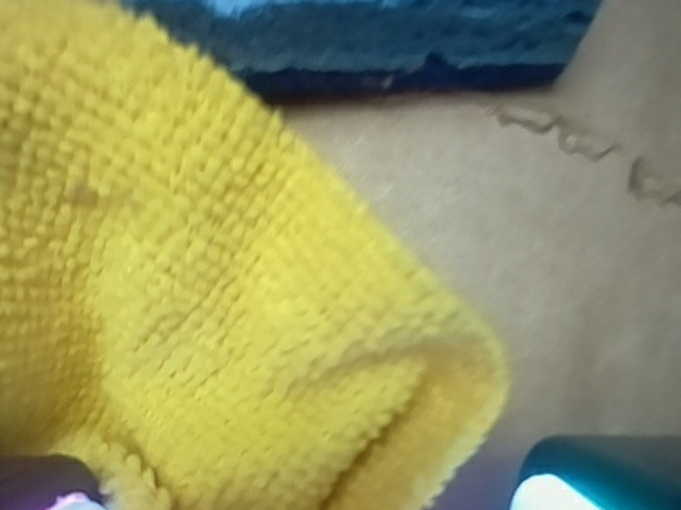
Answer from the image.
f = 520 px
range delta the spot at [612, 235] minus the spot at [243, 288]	0.02 m.
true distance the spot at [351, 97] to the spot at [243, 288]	0.04 m.
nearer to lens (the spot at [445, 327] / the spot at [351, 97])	The spot at [445, 327].
